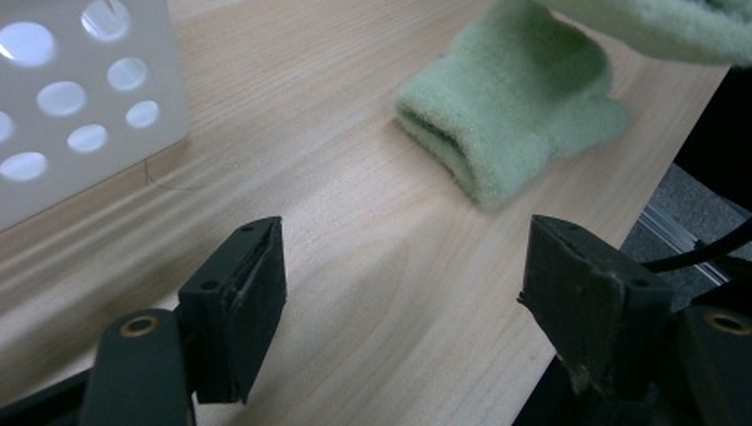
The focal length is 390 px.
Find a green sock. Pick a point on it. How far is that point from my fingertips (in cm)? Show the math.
Where the fingertips would meet: at (408, 238), depth ≈ 11.4 cm
Green sock: at (504, 116), depth ≈ 14.9 cm
Forward = object depth - fingertip depth = 14.9 - 11.4 = 3.5 cm
Right of the fingertips ≈ 4.0 cm
Down from the fingertips ≈ -4.5 cm
Distance = √(forward² + right² + down²) = √(3.5² + 4.0² + (-4.5)²) = 7.0 cm
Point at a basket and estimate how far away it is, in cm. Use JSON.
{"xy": [78, 98], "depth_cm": 8.9}
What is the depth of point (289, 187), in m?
0.135
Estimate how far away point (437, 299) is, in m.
0.130
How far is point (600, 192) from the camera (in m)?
0.172
